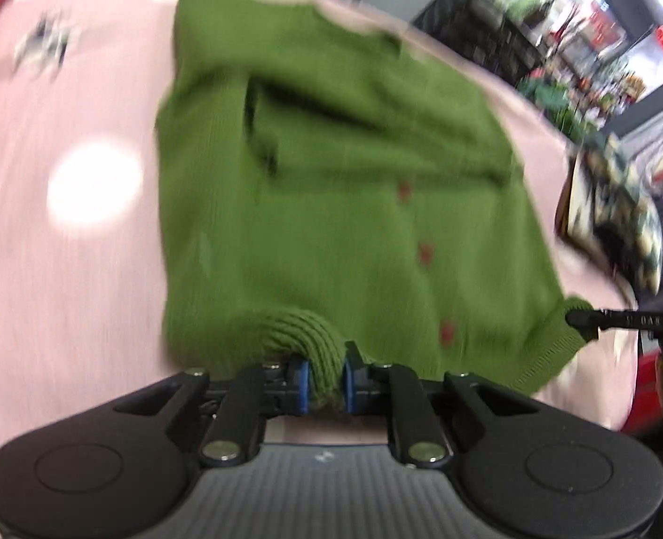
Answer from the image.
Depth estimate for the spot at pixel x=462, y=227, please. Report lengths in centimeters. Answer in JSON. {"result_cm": 33.8}
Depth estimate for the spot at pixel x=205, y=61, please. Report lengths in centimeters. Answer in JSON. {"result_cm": 24.1}
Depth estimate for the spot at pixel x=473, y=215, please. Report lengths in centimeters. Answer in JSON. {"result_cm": 35.7}
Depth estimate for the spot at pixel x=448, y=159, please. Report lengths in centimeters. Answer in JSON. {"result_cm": 36.8}
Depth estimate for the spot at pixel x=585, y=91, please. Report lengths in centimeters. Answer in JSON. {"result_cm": 288.4}
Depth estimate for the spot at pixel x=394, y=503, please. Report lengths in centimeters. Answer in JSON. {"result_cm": 4.8}
